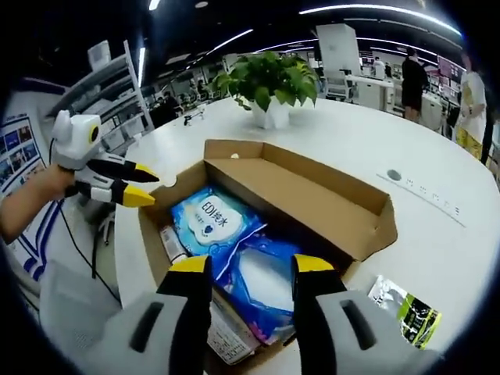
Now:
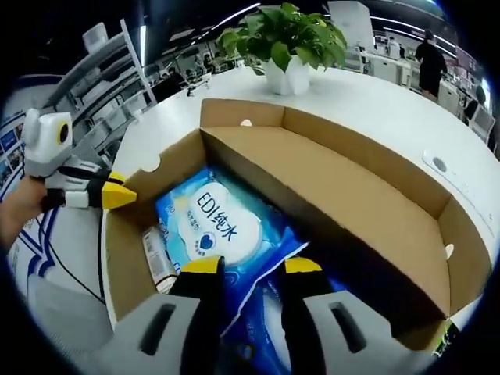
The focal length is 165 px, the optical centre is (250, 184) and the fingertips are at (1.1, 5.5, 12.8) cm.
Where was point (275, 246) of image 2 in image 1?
[249, 226]
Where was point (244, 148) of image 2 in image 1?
[233, 173]
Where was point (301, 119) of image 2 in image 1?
[275, 152]
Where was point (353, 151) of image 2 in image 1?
[312, 174]
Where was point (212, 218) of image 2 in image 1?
[212, 216]
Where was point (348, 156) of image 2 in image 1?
[308, 178]
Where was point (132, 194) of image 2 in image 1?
[151, 199]
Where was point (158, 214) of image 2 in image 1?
[173, 216]
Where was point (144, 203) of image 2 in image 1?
[161, 210]
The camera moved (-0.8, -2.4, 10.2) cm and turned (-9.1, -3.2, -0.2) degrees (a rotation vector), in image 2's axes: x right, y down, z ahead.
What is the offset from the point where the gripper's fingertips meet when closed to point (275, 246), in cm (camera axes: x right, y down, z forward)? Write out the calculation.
Same point in image 1: (249, 226)
Lens distortion: small
Corrected for the turn = (249, 226) rotated by (9.1, 3.2, 0.2) degrees = (258, 199)
Disparity in y = 199 - 246 = -47 px
Pixels from centre = 199 - 184 = 15 px
Depth = (focal length · move down - pixels from centre · move ahead) / disparity = (165 · (-2.4) - 15 · 10.2) / (-47) = (-396 - 153) / (-47) = -549 / (-47) = 11.7 cm
Right of the camera ≈ 1.9 cm
Down from the camera ≈ 4.7 cm
Offset = (right, down, depth) - fingertips = (1.9, 4.7, 11.7) - (1.1, 5.5, 12.8) = (0.8, -0.8, -1.1) cm
Between the fingers? yes
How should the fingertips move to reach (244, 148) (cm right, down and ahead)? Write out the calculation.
Same point in image 1: (233, 173)
Lens distortion: small
Corrected for the turn = (233, 173) rotated by (9.1, 3.2, 0.2) degrees = (242, 146)
Disparity in x = 242 - 244 = -2 px, too small to triangulate
Depth ≈ 14.4 cm
Right of the camera ≈ -0.6 cm
Down from the camera ≈ -3.3 cm
Offset = (right, down, depth) - fingertips = (-0.6, -3.3, 14.4) - (1.1, 5.5, 12.8) = (-1.7, -8.8, 1.6) cm
Between the fingers? no
